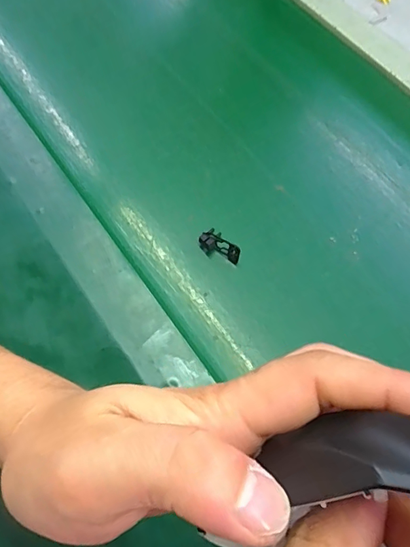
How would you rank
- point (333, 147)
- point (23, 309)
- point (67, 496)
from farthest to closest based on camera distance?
point (333, 147), point (23, 309), point (67, 496)

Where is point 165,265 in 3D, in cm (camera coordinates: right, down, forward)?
(-3.8, -0.7, 41.5)

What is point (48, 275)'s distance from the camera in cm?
39.9

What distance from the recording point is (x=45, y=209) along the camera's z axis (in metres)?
0.426

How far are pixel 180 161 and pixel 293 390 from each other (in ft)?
1.203

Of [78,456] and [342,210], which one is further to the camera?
[342,210]

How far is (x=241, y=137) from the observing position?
1.582ft

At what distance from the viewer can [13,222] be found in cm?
41.8

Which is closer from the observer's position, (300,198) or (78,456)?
(78,456)

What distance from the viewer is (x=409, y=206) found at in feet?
1.487

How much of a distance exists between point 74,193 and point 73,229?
0.145 feet

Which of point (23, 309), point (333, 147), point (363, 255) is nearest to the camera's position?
point (23, 309)

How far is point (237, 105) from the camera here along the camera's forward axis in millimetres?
497

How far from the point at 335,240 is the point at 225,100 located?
8.16 inches

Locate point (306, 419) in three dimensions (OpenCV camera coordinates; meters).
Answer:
(0.034, 0.048, 0.144)

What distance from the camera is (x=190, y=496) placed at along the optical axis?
4.72 inches

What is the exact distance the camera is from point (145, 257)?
1.371 ft

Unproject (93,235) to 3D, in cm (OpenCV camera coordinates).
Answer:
(-10.7, -3.6, 41.6)

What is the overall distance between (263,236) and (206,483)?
1.121 feet

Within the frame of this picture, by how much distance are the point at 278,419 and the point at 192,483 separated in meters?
0.037

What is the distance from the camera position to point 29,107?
489 millimetres

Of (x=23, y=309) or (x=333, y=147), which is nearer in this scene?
(x=23, y=309)

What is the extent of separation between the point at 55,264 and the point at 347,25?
1.569 ft
